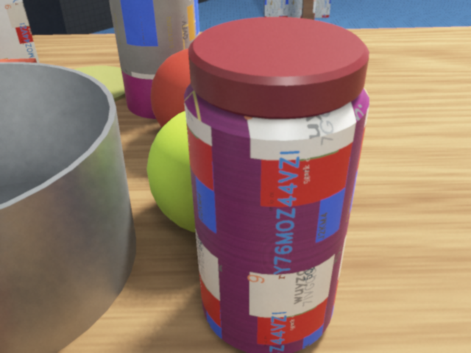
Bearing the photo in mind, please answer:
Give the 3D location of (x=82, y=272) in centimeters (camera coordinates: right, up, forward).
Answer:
(-7.4, -4.7, 22.1)

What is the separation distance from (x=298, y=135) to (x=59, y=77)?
0.648 feet

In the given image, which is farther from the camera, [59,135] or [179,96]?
[179,96]

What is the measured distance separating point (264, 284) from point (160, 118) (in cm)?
20.3

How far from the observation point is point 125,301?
10.03 inches

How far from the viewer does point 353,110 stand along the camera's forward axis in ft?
0.521

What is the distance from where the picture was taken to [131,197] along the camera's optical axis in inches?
13.02

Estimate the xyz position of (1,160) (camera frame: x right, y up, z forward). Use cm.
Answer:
(-16.8, 1.1, 32.7)

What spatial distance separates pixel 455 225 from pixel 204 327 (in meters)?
0.180

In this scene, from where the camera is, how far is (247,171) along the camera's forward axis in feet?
0.519

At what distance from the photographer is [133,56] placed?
394 millimetres

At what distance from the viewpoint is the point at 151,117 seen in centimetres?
42.6

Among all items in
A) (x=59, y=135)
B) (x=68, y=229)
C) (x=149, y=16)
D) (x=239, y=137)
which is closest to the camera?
(x=239, y=137)

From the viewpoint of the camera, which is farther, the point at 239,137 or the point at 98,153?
the point at 98,153

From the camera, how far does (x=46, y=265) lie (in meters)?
0.200

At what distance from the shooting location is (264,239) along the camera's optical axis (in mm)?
175

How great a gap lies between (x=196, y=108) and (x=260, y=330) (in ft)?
0.355

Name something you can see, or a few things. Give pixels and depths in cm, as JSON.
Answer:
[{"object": "jar", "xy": [274, 173], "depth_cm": 15.7}]
